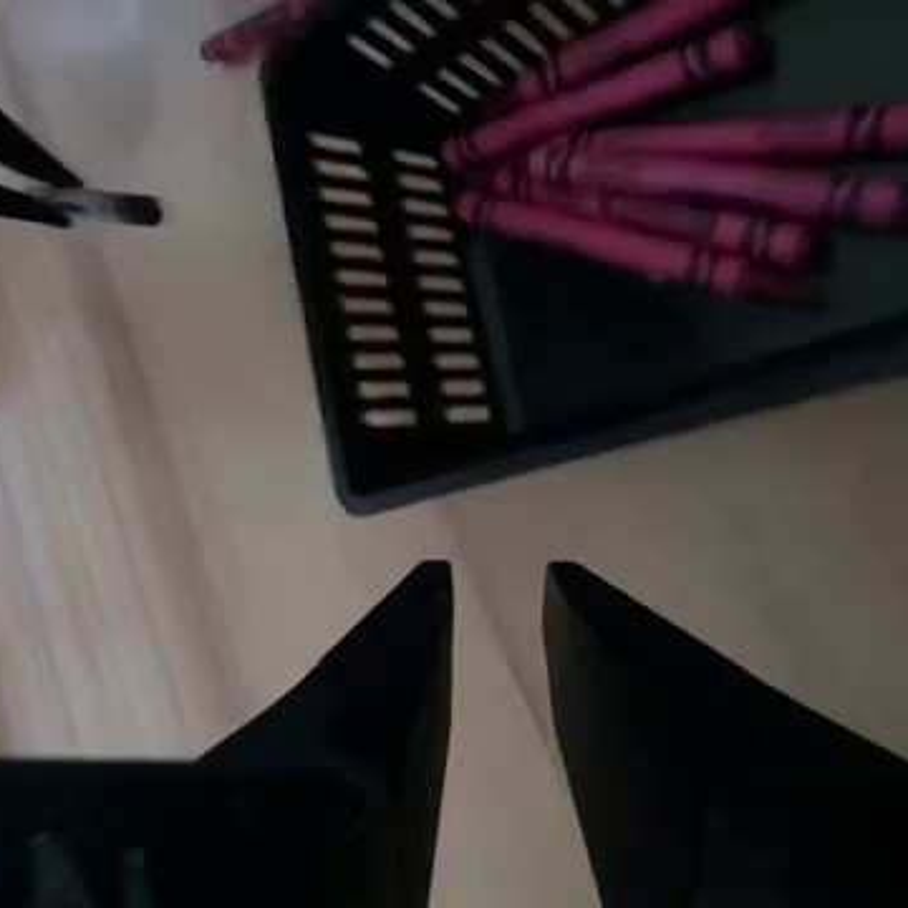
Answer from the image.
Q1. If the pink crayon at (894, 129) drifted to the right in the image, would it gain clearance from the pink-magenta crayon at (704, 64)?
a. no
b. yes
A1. b. yes

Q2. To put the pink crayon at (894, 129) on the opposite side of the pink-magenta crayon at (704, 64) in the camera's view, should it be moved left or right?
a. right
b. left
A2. b. left

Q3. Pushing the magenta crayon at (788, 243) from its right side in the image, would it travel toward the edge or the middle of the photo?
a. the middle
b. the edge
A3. a. the middle

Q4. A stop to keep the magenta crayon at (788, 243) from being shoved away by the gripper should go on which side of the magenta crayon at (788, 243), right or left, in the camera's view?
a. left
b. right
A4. b. right

